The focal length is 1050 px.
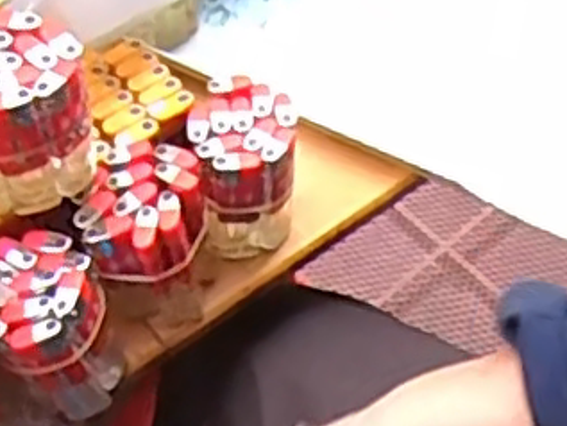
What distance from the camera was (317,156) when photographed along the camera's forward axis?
59.7 centimetres

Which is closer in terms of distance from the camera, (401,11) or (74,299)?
(74,299)

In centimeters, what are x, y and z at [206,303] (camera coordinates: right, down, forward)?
(-4.0, 4.7, 55.0)

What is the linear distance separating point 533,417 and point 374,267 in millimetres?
816

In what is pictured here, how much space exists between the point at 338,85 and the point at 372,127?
4.0 centimetres

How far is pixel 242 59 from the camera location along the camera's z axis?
63.2cm

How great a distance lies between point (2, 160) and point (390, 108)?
0.24m

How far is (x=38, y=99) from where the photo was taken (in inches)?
16.84

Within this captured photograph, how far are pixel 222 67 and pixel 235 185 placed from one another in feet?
0.45

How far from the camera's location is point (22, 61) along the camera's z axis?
1.434 ft

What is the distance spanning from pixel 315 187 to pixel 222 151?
9.9 centimetres

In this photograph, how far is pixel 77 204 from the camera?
19.45 inches

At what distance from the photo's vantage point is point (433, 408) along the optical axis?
38.6cm

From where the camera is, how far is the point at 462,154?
22.92 inches

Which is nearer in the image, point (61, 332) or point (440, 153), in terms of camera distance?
point (61, 332)

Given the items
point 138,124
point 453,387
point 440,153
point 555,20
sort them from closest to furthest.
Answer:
point 453,387, point 138,124, point 440,153, point 555,20

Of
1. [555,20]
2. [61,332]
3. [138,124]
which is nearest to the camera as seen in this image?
[61,332]

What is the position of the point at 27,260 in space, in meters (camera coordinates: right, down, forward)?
(-0.116, 0.021, 0.477)

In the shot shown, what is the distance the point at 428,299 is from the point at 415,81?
564 mm

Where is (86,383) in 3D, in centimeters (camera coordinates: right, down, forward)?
(-9.4, 8.1, 50.3)

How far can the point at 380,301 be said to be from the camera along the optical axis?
45.05 inches

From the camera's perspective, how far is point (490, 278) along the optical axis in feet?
3.83

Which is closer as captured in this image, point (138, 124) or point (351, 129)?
point (138, 124)
